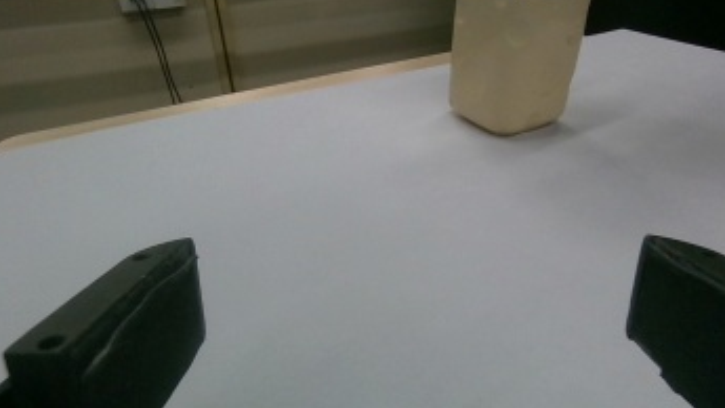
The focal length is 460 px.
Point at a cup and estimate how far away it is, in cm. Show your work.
Pixel: (520, 53)
Opposite edges: (451, 42), (574, 64)
Apparent size = √((574 − 451)² + (64 − 42)²) = 125 px
Actual size ≈ 9.7 cm
Depth = focal length × actual size / apparent size = 460 × 9.7 / 125 = 35.7 cm
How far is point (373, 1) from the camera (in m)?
1.637
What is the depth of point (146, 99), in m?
1.375
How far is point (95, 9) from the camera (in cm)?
119.9
